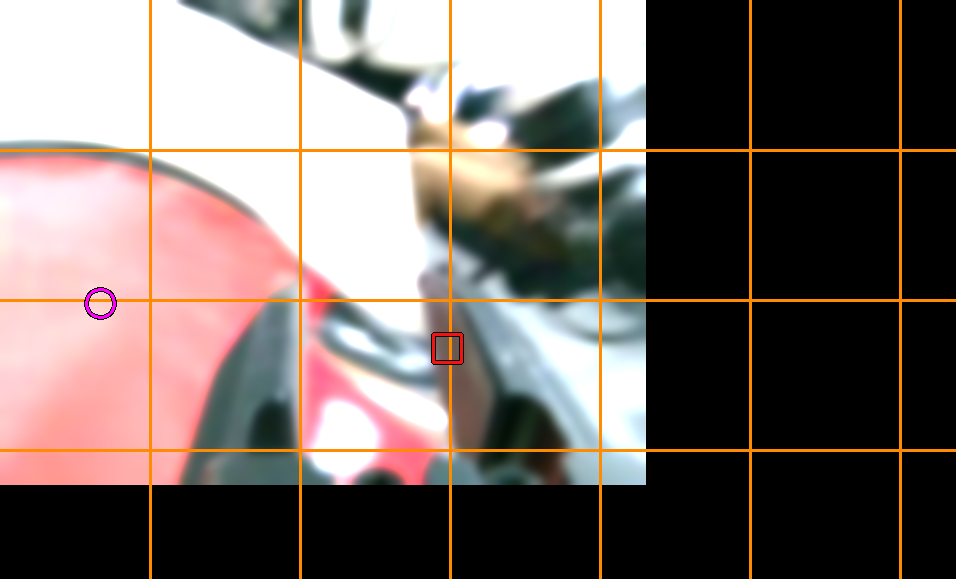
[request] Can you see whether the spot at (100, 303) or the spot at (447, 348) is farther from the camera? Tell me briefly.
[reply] the spot at (100, 303)
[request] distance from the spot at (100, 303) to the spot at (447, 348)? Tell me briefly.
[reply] Estimated: 0.139 metres.
